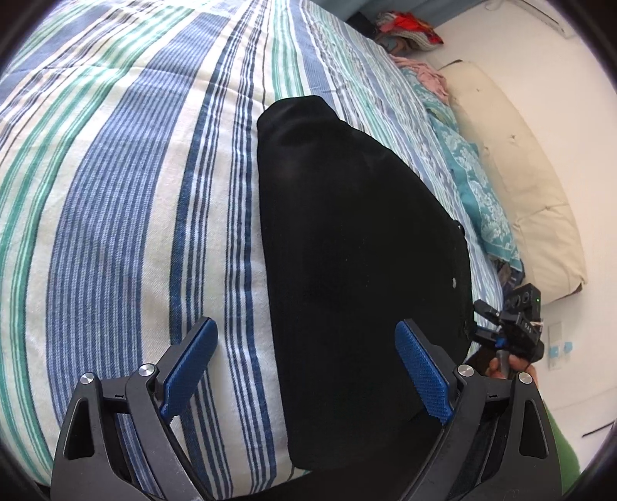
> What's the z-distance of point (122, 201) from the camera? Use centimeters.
9.5 cm from the camera.
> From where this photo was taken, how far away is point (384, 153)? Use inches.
It's roughly 7.5 in from the lens.
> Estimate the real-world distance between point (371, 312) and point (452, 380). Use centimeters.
The distance is about 8.0 cm.
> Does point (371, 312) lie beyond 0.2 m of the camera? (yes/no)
no
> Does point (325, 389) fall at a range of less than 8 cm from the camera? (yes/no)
no
